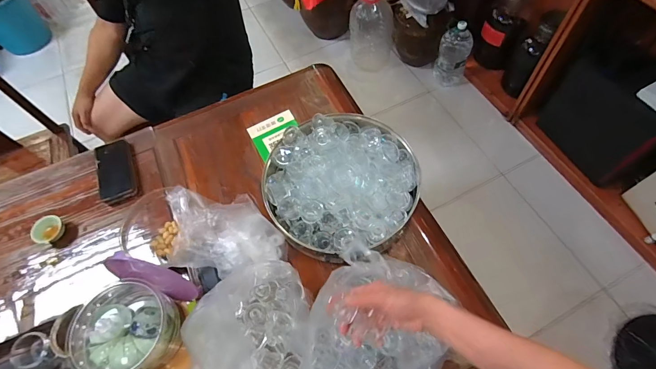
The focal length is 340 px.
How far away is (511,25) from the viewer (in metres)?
1.453

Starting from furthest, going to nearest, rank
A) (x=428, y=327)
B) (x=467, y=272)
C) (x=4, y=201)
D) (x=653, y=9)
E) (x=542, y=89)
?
(x=542, y=89)
(x=653, y=9)
(x=4, y=201)
(x=467, y=272)
(x=428, y=327)

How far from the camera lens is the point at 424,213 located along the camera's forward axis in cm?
74.6

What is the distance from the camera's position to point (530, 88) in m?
1.395

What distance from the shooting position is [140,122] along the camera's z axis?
1.232 m

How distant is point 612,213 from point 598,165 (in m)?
0.197

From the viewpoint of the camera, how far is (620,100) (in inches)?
44.71

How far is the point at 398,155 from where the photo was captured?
27.75 inches

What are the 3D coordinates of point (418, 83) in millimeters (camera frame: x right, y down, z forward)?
(476, -525, 1761)

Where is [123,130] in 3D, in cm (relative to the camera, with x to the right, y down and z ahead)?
(-71.2, -18.9, 122.7)

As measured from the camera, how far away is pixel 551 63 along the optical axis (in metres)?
1.254

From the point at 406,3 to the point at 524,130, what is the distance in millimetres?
792

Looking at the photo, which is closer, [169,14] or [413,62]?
[169,14]

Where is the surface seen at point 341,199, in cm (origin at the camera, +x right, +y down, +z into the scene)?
(2.8, 3.0, 67.8)

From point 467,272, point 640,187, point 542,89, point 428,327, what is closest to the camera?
point 428,327

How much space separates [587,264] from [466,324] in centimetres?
124.2

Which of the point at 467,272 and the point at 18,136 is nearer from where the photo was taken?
the point at 467,272

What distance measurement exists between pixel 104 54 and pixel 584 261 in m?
1.921

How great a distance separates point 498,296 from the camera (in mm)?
1464

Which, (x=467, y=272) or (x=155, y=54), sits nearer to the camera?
(x=467, y=272)

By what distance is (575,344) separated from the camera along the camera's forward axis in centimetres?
128.4

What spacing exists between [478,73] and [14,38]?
2.569m

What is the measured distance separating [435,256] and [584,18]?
3.284ft
